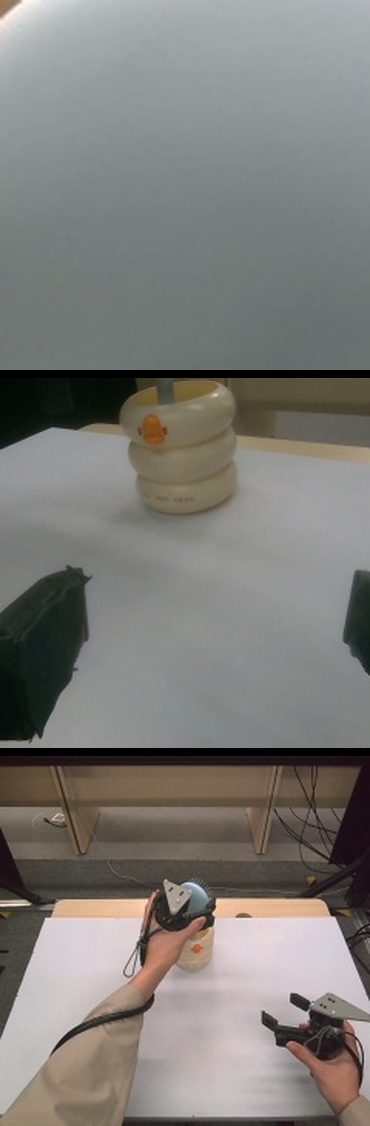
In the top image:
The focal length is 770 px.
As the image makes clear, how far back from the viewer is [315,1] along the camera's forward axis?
6.8 centimetres

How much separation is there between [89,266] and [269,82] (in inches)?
0.90

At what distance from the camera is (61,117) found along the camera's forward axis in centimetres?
6.8

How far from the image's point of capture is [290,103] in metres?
0.067

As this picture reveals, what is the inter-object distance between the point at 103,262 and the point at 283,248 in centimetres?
1.6

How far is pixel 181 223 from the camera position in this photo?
68mm

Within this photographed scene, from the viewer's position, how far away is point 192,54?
0.068m

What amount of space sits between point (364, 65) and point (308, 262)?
1.8 cm

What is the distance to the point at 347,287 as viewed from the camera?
2.67 inches

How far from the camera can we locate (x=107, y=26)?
69mm

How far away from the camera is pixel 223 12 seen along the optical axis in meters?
0.068

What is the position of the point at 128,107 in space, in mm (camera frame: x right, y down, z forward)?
(-5, -7, 67)

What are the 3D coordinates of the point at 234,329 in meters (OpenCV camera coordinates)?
(0.004, 0.013, 0.068)

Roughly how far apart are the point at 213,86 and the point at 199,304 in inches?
0.76

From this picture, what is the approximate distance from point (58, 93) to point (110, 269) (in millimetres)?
17

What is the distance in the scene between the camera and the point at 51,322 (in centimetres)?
7.1

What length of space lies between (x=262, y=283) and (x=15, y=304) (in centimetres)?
2.3

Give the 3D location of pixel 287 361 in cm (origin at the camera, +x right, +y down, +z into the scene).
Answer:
(0.9, 1.6, 6.9)
